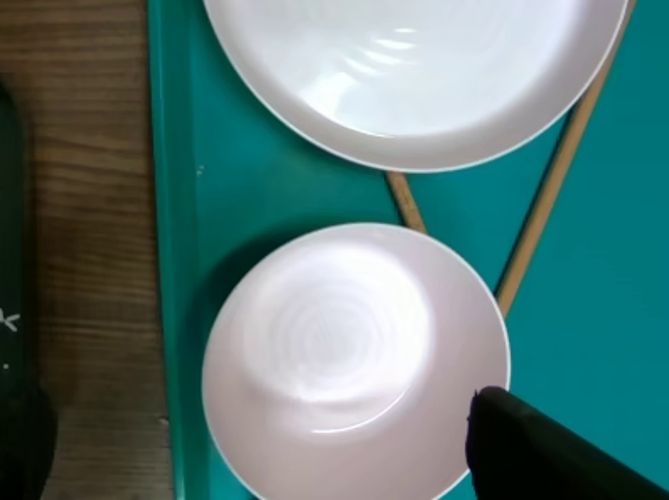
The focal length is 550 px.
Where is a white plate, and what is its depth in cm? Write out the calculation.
Pixel: (415, 22)
Endpoints: (219, 41), (612, 41)
Apparent size = 612 - 219 = 393 px
Actual size ≈ 17.2 cm
Distance from the camera = focal length · actual size / apparent size = 550 · 17.2 / 393 = 24.1 cm
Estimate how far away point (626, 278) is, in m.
0.27
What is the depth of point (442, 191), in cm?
25.5
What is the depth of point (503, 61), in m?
0.25
